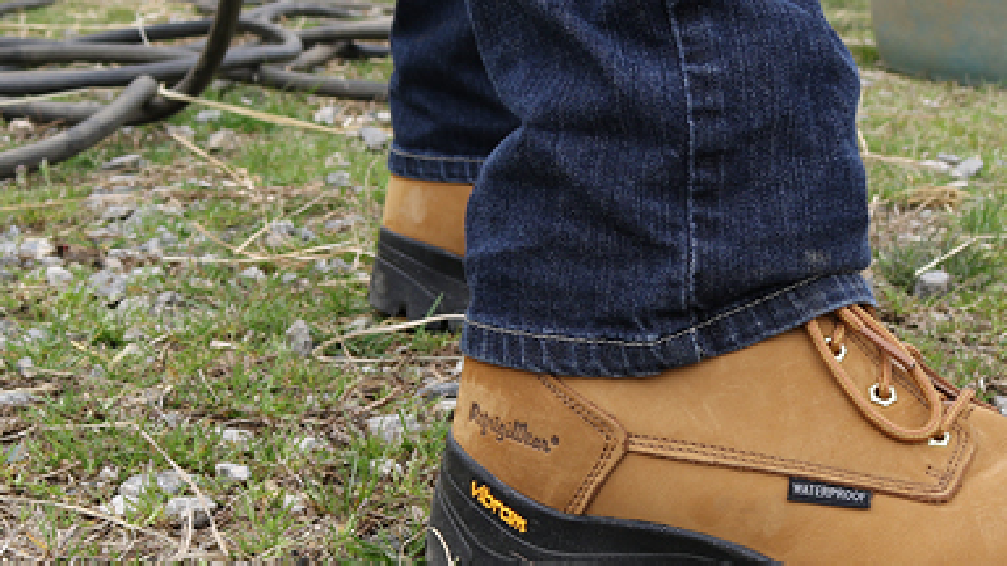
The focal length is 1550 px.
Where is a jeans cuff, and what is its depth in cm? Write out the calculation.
Location: (667, 347)
Opposite edges: (462, 352), (871, 300)
Size in the image = sqrt((871 - 462)^2 + (352 - 300)^2) = 412 px
Real size ≈ 14.7 cm
Depth = focal length * real size / size in the image = 1550 * 14.7 / 412 = 55.3 cm
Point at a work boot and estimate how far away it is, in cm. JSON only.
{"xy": [845, 528], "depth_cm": 55.8}
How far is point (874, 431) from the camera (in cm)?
55.7
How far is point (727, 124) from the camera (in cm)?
52.6
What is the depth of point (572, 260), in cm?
54.8
